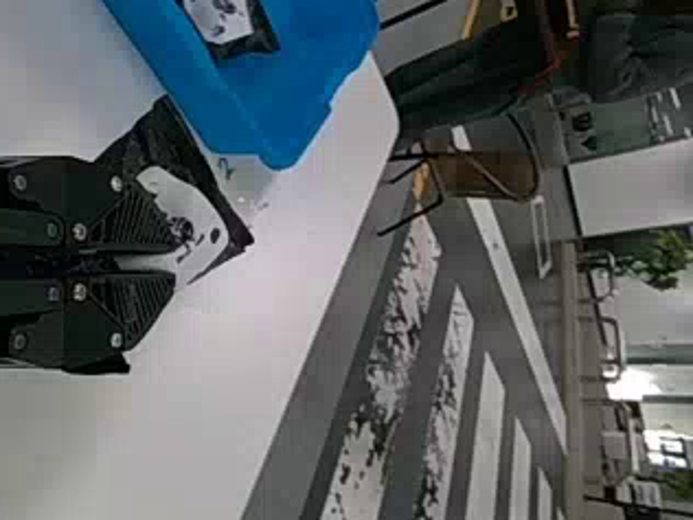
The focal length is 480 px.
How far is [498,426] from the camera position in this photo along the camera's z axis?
3695mm

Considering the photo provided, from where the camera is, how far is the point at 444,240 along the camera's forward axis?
10.607 ft

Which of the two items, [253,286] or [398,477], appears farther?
[398,477]

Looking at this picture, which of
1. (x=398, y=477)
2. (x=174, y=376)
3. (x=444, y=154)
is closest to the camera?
(x=174, y=376)

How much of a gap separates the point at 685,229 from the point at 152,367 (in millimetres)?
9704

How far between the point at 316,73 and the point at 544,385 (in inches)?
222.99

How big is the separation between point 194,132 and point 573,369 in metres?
7.30

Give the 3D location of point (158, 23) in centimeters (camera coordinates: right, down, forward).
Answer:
(-12.7, -16.0, 31.3)

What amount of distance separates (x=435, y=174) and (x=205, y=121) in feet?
5.62

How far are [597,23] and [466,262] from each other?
7.991ft

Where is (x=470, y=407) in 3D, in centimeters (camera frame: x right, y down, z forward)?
(81.9, 97.8, 320.7)

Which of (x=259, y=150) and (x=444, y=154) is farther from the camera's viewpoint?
(x=444, y=154)

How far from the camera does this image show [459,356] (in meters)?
3.15

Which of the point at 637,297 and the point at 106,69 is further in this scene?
the point at 637,297

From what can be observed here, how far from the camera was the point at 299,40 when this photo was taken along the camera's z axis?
1.747 feet

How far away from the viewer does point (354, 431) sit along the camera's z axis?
1946mm

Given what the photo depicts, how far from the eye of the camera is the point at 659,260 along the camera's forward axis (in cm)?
822.3

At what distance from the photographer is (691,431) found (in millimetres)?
8454

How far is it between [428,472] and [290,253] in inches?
92.75

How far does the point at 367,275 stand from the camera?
223.5cm

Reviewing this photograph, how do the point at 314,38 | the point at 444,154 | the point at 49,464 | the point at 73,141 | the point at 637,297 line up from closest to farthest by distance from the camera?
the point at 49,464 < the point at 73,141 < the point at 314,38 < the point at 444,154 < the point at 637,297

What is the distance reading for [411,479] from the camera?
2.32 metres

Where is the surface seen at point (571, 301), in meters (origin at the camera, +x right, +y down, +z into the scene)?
(3.414, 0.635, 7.412)
